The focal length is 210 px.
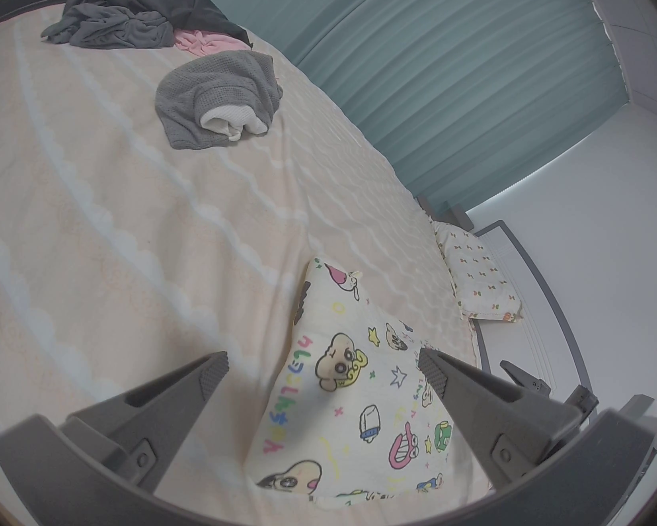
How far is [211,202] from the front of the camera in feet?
0.564

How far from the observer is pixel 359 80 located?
1013 mm

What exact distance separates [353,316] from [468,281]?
92.6 centimetres

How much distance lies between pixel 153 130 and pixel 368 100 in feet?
4.570

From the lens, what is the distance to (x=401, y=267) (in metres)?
0.448

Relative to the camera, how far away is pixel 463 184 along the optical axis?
139.8cm

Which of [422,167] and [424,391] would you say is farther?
[422,167]

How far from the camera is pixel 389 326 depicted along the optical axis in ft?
0.795

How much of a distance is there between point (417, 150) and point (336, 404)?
5.241 ft

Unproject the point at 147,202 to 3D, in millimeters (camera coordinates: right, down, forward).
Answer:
(-143, -46, 125)

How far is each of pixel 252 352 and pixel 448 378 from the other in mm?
133

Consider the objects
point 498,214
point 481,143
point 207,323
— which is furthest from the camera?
point 498,214

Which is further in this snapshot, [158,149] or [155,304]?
[158,149]

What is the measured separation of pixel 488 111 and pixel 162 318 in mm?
1800

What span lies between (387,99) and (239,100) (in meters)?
1.336

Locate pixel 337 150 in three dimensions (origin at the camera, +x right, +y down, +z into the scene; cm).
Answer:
(2.6, -30.8, 52.2)

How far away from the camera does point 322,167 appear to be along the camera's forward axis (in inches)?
15.33

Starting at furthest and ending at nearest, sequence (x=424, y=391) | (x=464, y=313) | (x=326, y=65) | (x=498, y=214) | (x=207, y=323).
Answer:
(x=498, y=214)
(x=326, y=65)
(x=464, y=313)
(x=424, y=391)
(x=207, y=323)

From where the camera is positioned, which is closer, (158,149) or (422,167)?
(158,149)

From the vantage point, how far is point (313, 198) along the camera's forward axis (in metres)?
0.304

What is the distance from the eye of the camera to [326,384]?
129mm

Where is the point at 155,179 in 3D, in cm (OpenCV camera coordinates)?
(-14.9, -7.0, 13.5)

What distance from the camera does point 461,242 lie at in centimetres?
107.3
